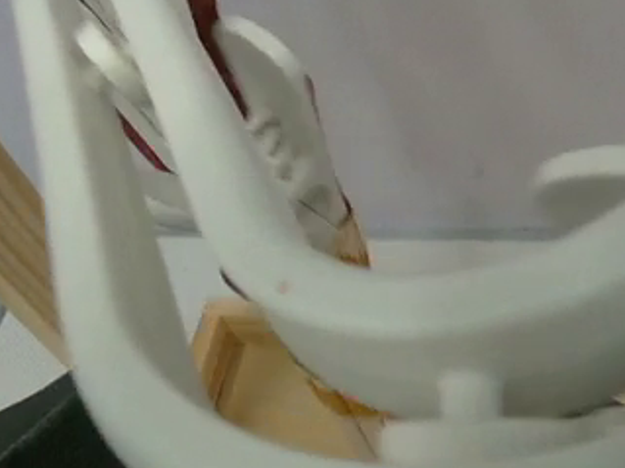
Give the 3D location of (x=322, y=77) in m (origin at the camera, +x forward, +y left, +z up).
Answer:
(0.566, -0.008, 0.115)

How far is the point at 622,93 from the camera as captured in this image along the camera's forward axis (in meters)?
0.52

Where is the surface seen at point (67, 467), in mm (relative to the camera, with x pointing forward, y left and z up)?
(102, 33, -31)

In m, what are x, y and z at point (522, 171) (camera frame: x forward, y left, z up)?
(0.598, -0.165, 0.049)

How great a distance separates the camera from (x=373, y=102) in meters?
0.58

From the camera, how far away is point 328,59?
0.55 m

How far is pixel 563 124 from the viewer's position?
0.55 m

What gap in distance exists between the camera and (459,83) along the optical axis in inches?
21.46

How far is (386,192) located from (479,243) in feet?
0.29

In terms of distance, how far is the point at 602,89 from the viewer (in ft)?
1.72

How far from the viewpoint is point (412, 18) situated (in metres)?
0.51

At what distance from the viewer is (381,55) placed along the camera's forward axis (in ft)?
1.77

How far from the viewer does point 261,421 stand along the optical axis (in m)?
0.58
